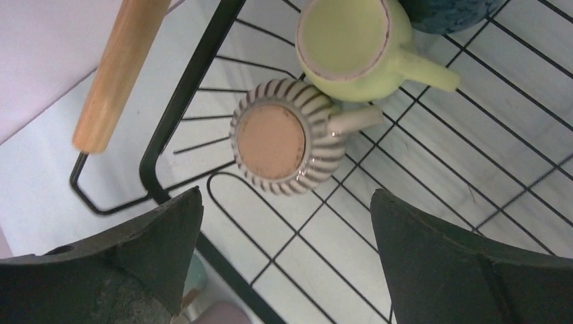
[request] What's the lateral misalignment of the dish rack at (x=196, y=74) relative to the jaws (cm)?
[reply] left: 5.9 cm
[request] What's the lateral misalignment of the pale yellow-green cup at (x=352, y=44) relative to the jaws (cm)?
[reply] right: 3.9 cm
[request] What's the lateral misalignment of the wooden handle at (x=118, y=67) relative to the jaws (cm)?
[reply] left: 8.6 cm
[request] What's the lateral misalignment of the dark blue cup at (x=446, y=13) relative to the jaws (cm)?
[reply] right: 11.3 cm
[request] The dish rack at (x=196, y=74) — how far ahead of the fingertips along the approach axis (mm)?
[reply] around 83 mm
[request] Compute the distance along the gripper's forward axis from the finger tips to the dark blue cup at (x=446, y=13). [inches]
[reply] around 5.0 in
